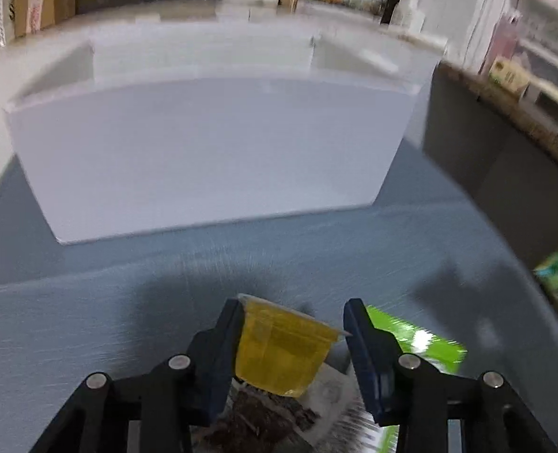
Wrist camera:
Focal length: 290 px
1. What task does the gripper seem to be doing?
Picking up a small orange cup-shaped item
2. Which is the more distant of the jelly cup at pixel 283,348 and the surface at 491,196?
the surface at 491,196
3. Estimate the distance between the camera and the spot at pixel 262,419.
4.8in
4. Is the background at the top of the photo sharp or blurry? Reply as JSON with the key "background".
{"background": "blurry"}
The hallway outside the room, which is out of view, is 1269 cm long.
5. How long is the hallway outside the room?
1269 cm
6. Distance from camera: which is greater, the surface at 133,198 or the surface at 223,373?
the surface at 133,198
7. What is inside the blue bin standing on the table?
The bin on the table is white, not blue, and its contents can't be seen.
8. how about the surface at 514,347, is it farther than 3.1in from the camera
yes
